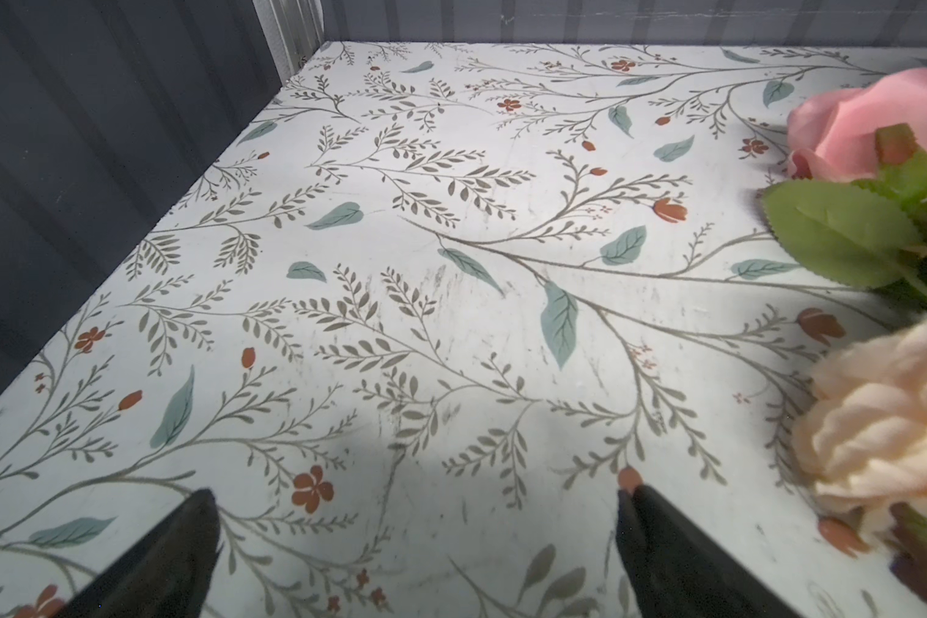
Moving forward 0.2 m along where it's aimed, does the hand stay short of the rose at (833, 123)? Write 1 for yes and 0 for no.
0
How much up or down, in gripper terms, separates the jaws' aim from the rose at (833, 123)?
Up 0.062 m.
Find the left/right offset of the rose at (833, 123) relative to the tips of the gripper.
Right 0.181 m.
